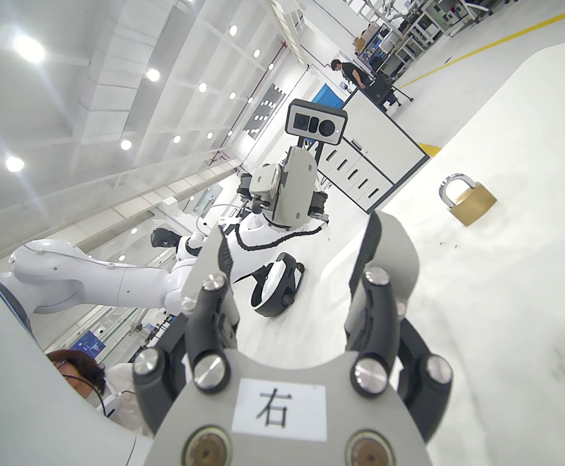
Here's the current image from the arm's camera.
measured depth of the white table at pixel (488, 304) ... 0.2m
the surface at (208, 46) range from camera ... 3.7m
the surface at (442, 19) camera depth ... 3.5m
the surface at (51, 245) z distance from camera ... 0.4m
farther target (the surface at (59, 135), the brass padlock at pixel (471, 203)) ... the surface at (59, 135)
the surface at (179, 323)/the surface at (136, 173) closer to camera ... the surface at (179, 323)
range to the surface at (79, 95) ... 2.6m
range the brass padlock at pixel (471, 203) to the surface at (59, 135) ... 4.3m
